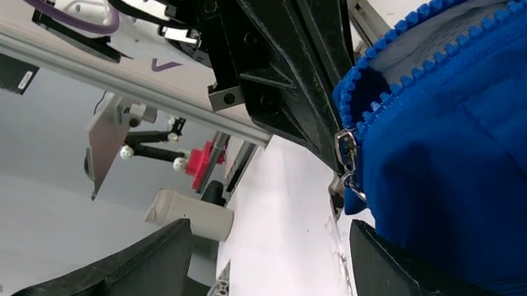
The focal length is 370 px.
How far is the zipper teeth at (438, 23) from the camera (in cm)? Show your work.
Physical size: about 1.5 cm
Opposite edges: (424, 4), (459, 50)
Size in the image = sqrt((459 - 424)^2 + (50 - 4)^2) = 58 px
Distance = focal length * physical size / size in the image = 370 * 1.5 / 58 = 9.6 cm
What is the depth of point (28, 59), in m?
0.635
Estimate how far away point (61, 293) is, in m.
0.075
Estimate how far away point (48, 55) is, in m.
0.634
